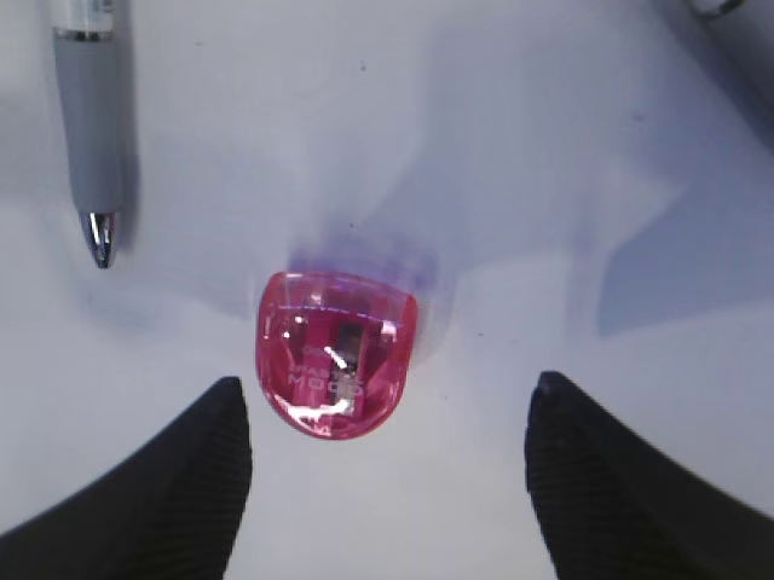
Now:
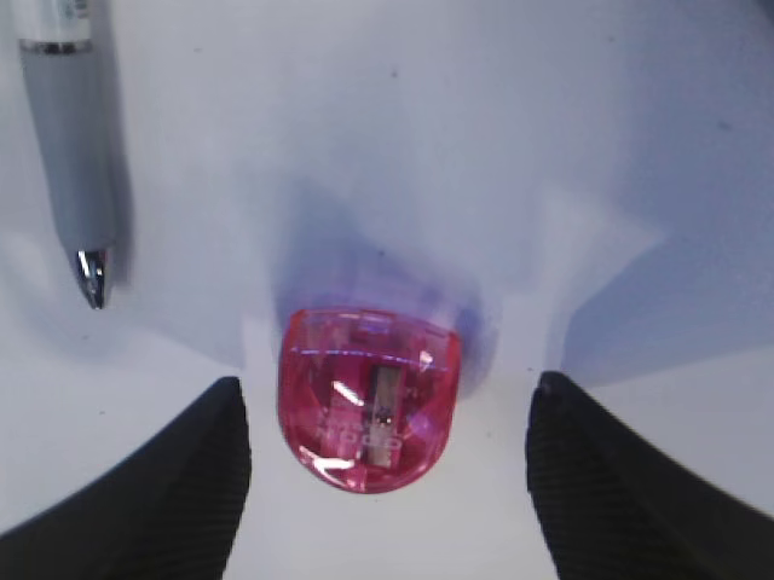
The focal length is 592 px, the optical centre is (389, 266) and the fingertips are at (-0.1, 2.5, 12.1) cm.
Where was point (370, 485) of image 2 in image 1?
[336, 431]
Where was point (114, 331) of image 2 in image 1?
[117, 293]
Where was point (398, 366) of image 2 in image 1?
[363, 322]
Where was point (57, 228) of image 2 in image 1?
[72, 193]
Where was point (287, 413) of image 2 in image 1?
[263, 363]
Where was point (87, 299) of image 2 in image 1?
[95, 259]
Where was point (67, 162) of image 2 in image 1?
[85, 134]
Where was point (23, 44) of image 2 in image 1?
[56, 31]
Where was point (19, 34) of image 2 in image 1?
[54, 23]
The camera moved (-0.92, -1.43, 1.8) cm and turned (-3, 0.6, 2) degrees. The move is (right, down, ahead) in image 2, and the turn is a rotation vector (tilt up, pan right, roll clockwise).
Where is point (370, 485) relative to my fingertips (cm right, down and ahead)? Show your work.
Same point in image 1: (336, 431)
Lens distortion: small
With the camera's turn undone = (336, 431) rotated by (3, -0.6, -2) degrees = (336, 400)
Shift in y = 400 - 485 = -85 px
Pixels from centre = 400 - 266 = 134 px
Depth = (focal length * move down - pixels from centre * move ahead) / shift = (592 * (-1.43) - 134 * 1.8) / (-85) = (-846.56 - 241.2) / (-85) = -1087.76 / (-85) = 12.8 cm
Right of the camera = (x - centre x) * depth / focal length = (370 - 389) * 12.8 / 592 = -0.4 cm
Down from the camera = (y - centre y) * depth / focal length = (485 - 266) * 12.8 / 592 = 4.7 cm
From the fingertips = (right, down, depth) - fingertips = (-0.4, 4.7, 12.8) - (-0.1, 2.5, 12.1) = (-0.3, 2.2, 0.7) cm
Would the fingertips close on that exact spot? no
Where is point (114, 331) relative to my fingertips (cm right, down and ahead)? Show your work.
Same point in image 1: (117, 293)
Lens distortion: small
With the camera's turn undone = (117, 293) rotated by (3, -0.6, -2) degrees = (110, 272)
Shift in y = 272 - 331 = -59 px
Pixels from centre = 272 - 266 = 6 px
Depth = (focal length * move down - pixels from centre * move ahead) / shift = (592 * (-1.43) - 6 * 1.8) / (-59) = (-846.56 - 10.8) / (-59) = -857.36 / (-59) = 14.5 cm
Right of the camera = (x - centre x) * depth / focal length = (114 - 389) * 14.5 / 592 = -6.7 cm
Down from the camera = (y - centre y) * depth / focal length = (331 - 266) * 14.5 / 592 = 1.6 cm
From the fingertips = (right, down, depth) - fingertips = (-6.7, 1.6, 14.5) - (-0.1, 2.5, 12.1) = (-6.6, -0.9, 2.4) cm
Would the fingertips close on that exact spot? no
